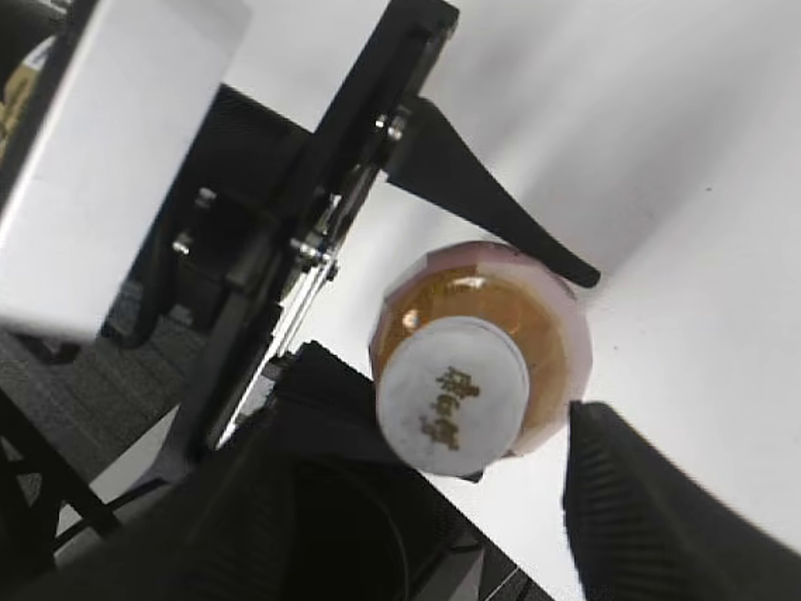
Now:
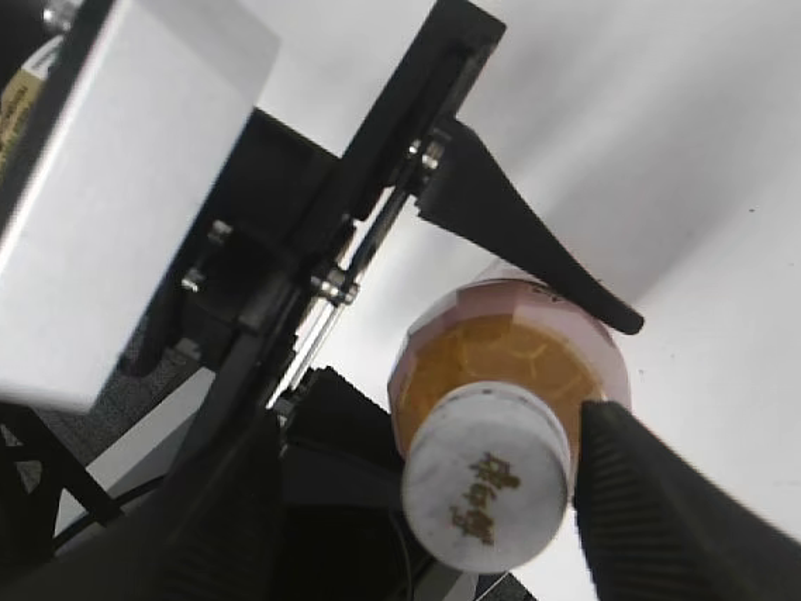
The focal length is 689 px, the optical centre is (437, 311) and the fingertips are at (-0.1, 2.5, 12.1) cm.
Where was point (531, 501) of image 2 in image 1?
[490, 407]
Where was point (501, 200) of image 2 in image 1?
[462, 164]
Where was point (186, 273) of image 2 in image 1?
[177, 236]
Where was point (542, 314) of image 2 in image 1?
[504, 266]
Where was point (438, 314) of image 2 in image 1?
[410, 276]
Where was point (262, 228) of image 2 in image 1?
[244, 193]
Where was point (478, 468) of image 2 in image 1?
[443, 380]
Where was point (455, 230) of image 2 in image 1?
[421, 193]
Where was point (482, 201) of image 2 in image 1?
[443, 166]
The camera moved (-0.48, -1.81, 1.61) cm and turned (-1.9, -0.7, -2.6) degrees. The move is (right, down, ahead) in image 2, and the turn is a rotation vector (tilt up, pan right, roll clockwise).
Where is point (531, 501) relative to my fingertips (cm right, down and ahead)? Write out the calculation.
In image 1: (490, 407)
Lens distortion: small
With the camera's turn undone = (490, 407) rotated by (1.9, 0.7, 2.6) degrees = (494, 386)
Disparity in y = 386 - 501 = -115 px
Pixels from centre = 386 - 311 = 75 px
Depth = (focal length * move down - pixels from centre * move ahead) / disparity = (689 * (-1.81) - 75 * 1.61) / (-115) = (-1247.09 - 120.75) / (-115) = -1367.84 / (-115) = 11.9 cm
Right of the camera = (x - centre x) * depth / focal length = (531 - 437) * 11.9 / 689 = 1.6 cm
Down from the camera = (y - centre y) * depth / focal length = (501 - 311) * 11.9 / 689 = 3.3 cm
Offset = (right, down, depth) - fingertips = (1.6, 3.3, 11.9) - (-0.1, 2.5, 12.1) = (1.7, 0.8, -0.2) cm
Would the fingertips close on that exact spot? yes
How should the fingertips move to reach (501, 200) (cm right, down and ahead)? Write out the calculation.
In image 1: (462, 164)
Lens distortion: small
With the camera's turn undone = (462, 164) rotated by (1.9, 0.7, 2.6) degrees = (478, 141)
Disparity in y = 141 - 200 = -59 px
Pixels from centre = 141 - 311 = -170 px
Depth = (focal length * move down - pixels from centre * move ahead) / disparity = (689 * (-1.81) - (-170) * 1.61) / (-59) = (-1247.09 - (-273.7)) / (-59) = -973.39 / (-59) = 16.5 cm
Right of the camera = (x - centre x) * depth / focal length = (501 - 437) * 16.5 / 689 = 1.5 cm
Down from the camera = (y - centre y) * depth / focal length = (200 - 311) * 16.5 / 689 = -2.7 cm
Offset = (right, down, depth) - fingertips = (1.5, -2.7, 16.5) - (-0.1, 2.5, 12.1) = (1.6, -5.2, 4.4) cm
Would the fingertips close on that exact spot? no
